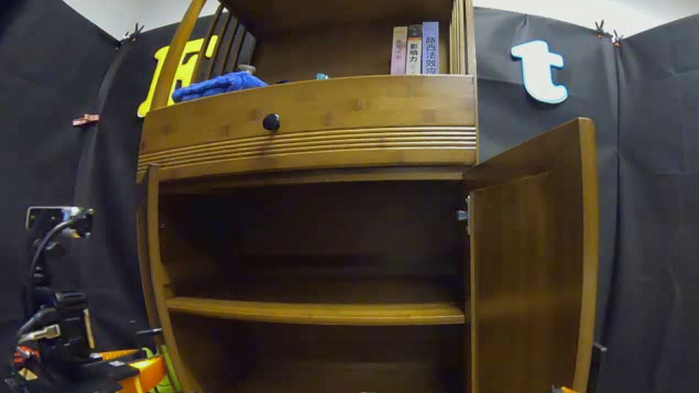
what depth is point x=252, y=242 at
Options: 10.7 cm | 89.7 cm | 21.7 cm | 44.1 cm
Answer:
89.7 cm
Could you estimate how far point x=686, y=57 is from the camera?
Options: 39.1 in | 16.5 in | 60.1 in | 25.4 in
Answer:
25.4 in
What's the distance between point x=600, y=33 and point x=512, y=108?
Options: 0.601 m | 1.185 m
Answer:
0.601 m
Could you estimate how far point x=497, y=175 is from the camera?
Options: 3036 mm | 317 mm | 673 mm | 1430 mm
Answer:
317 mm
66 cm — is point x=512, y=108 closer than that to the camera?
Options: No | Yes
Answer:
No
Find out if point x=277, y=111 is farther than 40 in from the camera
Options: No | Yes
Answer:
No
